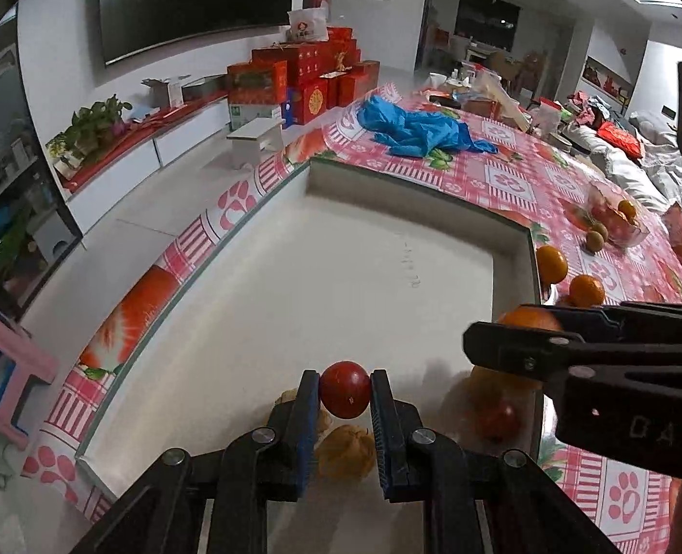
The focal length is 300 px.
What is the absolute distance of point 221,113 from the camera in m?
1.556

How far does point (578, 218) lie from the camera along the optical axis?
32.1 centimetres

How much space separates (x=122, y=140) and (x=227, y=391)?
154.6 cm

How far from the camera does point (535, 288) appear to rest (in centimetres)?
18.0

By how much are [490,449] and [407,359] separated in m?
0.075

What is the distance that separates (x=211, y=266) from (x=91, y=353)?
0.095m

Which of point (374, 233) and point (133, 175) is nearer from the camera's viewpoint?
point (374, 233)

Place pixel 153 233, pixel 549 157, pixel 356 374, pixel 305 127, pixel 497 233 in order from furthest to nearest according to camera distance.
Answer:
pixel 305 127 → pixel 153 233 → pixel 549 157 → pixel 497 233 → pixel 356 374

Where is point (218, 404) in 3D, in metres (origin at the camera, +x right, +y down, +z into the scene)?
(-0.069, 0.070, 0.145)

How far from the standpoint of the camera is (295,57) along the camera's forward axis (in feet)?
4.910

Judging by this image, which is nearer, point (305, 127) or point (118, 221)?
point (118, 221)

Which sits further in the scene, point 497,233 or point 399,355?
point 497,233

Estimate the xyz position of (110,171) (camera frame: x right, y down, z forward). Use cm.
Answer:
(-103.7, -50.4, 99.4)

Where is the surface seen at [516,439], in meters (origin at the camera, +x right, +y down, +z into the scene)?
(0.097, 0.087, 0.125)

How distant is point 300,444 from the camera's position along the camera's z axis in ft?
0.235

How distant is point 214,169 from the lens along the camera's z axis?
1.371 m

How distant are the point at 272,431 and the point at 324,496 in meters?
0.076

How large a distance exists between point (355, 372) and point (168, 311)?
0.362 ft

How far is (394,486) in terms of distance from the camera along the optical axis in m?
0.061

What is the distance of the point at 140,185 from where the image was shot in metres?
1.260

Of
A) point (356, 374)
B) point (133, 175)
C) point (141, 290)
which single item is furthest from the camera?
point (133, 175)

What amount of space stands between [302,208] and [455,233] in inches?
5.40

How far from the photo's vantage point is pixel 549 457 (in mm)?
129
